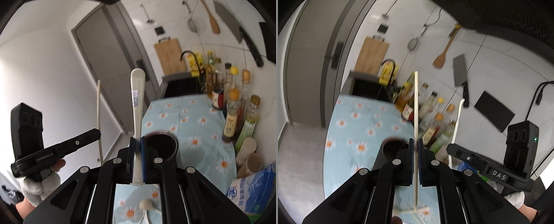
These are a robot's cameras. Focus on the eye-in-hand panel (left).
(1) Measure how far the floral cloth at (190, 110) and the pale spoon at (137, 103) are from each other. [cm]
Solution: My estimate is 50.2 cm.
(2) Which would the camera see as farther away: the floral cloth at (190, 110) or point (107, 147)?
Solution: The more distant is point (107, 147).
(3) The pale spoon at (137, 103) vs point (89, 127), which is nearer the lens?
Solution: The pale spoon at (137, 103), by the look of it.
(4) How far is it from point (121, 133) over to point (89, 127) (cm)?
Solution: It's about 72.5 cm.
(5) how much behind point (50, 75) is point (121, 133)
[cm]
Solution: Something like 109.9 cm.
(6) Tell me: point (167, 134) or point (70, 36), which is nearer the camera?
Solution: Point (167, 134), by the look of it.
